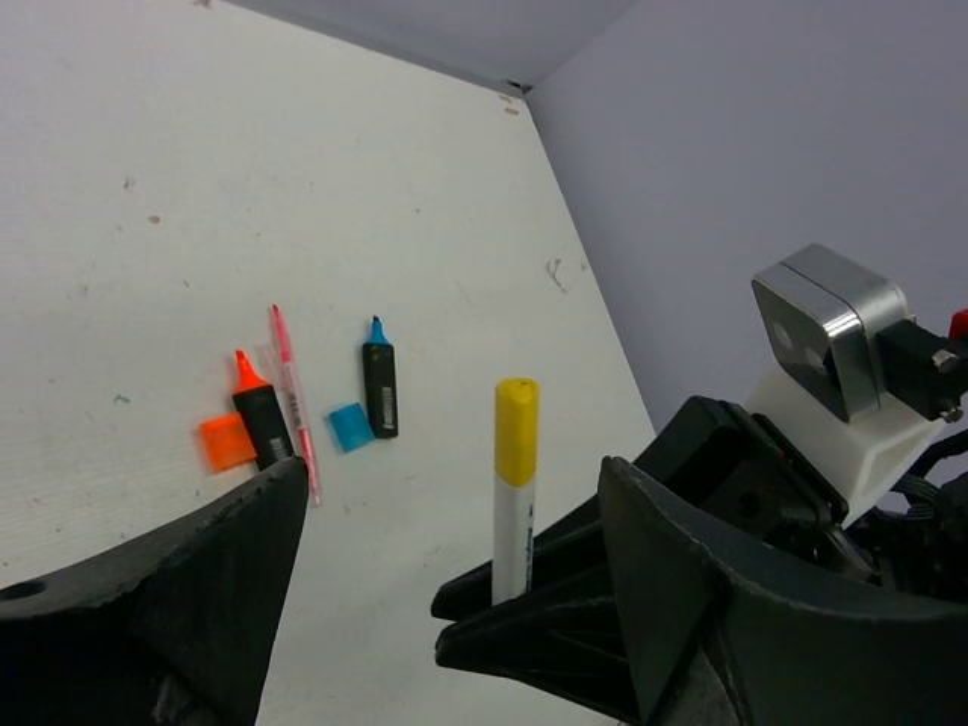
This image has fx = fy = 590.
**If a line-scan sensor read this frame column by column starting from the left edge, which would it capture first, the blue pen cap at (x=351, y=427) or the yellowish pen cap at (x=516, y=422)?**
The blue pen cap

**Moving rightward in the image from the yellowish pen cap at (x=516, y=422), is the gripper heading away from or toward the blue pen cap at (x=351, y=427)?**
Away from

